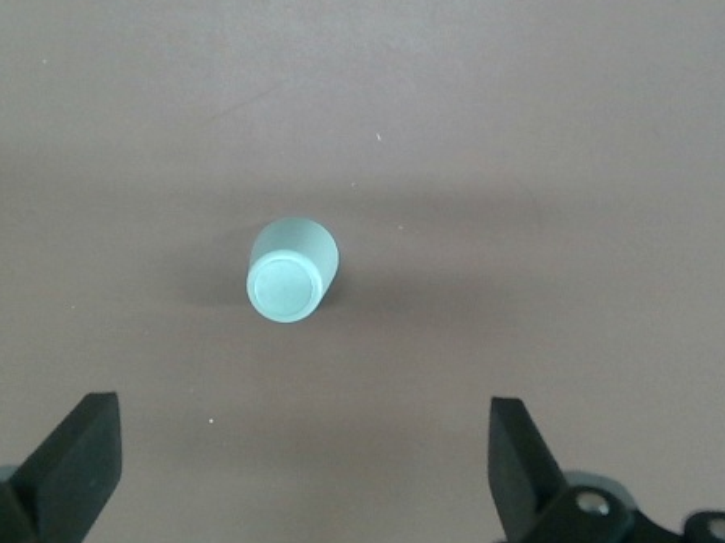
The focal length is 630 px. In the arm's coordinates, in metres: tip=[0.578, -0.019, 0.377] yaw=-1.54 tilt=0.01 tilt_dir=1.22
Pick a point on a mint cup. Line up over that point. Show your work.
Mint cup: at (291, 273)
Spot straight below the gripper: (340, 204)
Gap right in the picture ≈ -0.035 m
Gap up in the picture ≈ -0.040 m
Picture right, in the arm's axes = (cos(yaw), sin(yaw)) = (cos(-1.54), sin(-1.54)) = (0.031, -1.000)
Picture up, in the arm's axes = (-sin(yaw), cos(yaw)) = (1.000, 0.031)
Move = gap right · picture right + gap up · picture up = -0.035 · (0.031, -1.000) + (-0.040) · (1.000, 0.031) = (-0.041, 0.034) m
Target = tip + move = (0.578, -0.019) + (-0.041, 0.034) = (0.537, 0.015) m
Length of the move = √((-0.041)² + 0.034²) = 0.053 m
Lined up before the move (within 0.02 m)? 0.053 ≥ 0.02, so no
